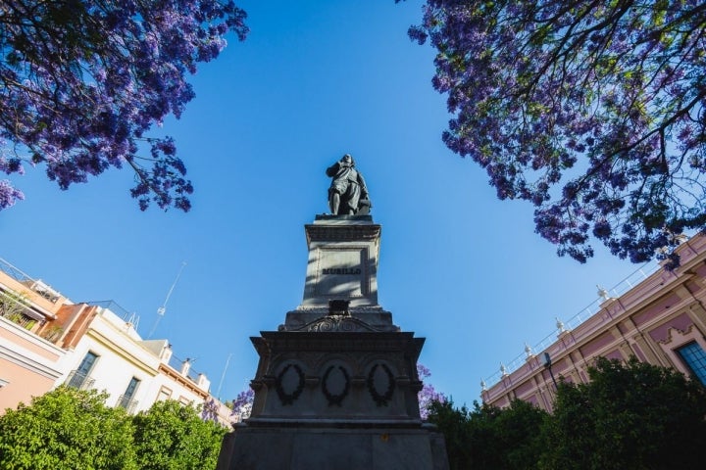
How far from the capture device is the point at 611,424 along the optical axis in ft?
31.9

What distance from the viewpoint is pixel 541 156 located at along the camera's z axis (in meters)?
7.63

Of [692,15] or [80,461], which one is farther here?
[80,461]

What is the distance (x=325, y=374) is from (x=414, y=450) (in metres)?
1.38

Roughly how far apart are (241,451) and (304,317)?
187 centimetres

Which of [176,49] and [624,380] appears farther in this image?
[624,380]

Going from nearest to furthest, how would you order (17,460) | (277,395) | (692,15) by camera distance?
(277,395) < (692,15) < (17,460)

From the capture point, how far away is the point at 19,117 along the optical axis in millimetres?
6141

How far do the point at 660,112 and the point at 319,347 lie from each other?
7731mm

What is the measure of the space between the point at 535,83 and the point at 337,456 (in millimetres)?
7541

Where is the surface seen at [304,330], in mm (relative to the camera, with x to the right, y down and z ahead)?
(-688, 1355, 4711)

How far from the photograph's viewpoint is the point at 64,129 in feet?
20.1

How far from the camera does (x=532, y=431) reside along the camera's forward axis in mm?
13195

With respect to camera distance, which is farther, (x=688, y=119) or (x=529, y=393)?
(x=529, y=393)

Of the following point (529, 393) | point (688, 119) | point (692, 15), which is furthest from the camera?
point (529, 393)

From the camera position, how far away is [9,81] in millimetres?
5383

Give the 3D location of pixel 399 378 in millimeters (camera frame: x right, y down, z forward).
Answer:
(604, 1862, 4309)

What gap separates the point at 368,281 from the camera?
5.77 m

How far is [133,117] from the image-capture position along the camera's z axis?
642 cm

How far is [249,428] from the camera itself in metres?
3.90

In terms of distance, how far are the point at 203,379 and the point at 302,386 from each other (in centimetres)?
3258

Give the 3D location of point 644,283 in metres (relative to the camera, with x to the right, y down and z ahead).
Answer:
(16.27, 2.71, 18.53)

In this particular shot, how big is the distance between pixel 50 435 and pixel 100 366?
30.0 ft
